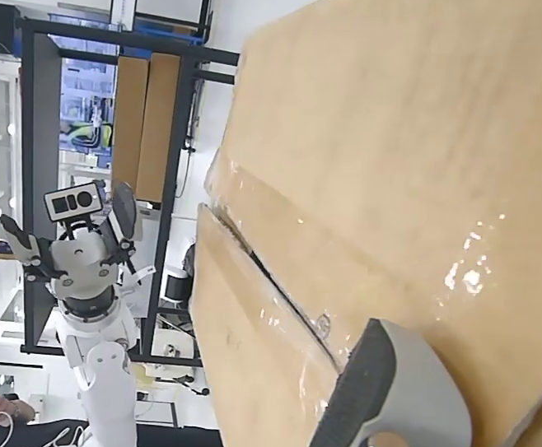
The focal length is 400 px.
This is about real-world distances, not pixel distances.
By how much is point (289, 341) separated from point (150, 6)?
12.860ft

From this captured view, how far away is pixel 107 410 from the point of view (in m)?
0.481

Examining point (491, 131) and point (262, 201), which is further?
point (262, 201)

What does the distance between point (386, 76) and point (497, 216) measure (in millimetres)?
65

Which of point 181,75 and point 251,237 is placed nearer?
point 251,237

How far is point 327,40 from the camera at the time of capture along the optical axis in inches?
7.44

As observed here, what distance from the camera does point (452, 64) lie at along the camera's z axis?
0.384ft

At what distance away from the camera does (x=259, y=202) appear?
0.235 metres

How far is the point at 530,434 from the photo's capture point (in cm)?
8.6

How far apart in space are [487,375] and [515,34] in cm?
7.4

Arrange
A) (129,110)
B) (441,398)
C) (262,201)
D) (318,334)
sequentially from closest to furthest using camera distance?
(441,398), (318,334), (262,201), (129,110)

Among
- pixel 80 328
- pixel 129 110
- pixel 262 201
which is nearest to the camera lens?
pixel 262 201

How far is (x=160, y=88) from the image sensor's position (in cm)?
86.1

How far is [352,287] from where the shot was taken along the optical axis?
141mm

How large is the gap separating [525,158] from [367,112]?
0.203 feet

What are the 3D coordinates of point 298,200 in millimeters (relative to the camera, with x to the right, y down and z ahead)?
(12, -9, 188)

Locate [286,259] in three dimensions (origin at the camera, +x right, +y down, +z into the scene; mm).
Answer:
(7, 18, 191)

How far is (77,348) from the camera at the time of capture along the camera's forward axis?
17.74 inches

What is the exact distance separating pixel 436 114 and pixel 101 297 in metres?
0.380

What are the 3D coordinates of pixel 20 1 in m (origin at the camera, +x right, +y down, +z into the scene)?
(-2.050, -1.876, 3.227)

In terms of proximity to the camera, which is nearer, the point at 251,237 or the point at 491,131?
the point at 491,131

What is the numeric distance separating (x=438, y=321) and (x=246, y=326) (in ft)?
0.456

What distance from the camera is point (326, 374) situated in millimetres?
147
